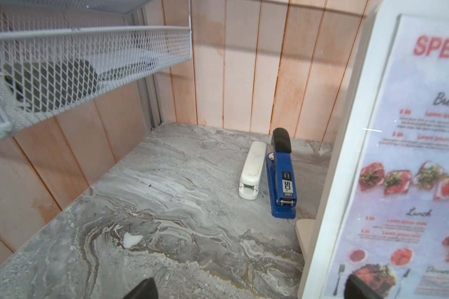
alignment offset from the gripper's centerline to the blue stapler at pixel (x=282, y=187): right: 0.043 m, down: 0.040 m
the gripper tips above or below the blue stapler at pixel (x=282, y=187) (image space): below
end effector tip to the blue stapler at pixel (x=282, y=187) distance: 0.167 m
